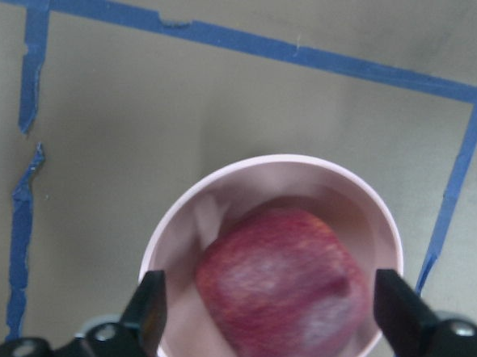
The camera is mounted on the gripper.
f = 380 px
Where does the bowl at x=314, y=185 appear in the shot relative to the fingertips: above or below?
Above
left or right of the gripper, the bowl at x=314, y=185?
Right
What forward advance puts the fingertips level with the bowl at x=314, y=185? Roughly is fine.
4 centimeters
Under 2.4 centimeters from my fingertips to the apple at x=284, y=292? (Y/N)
Y
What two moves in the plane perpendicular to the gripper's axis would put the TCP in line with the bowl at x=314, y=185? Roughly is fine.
Right: 2 centimeters / up: 4 centimeters
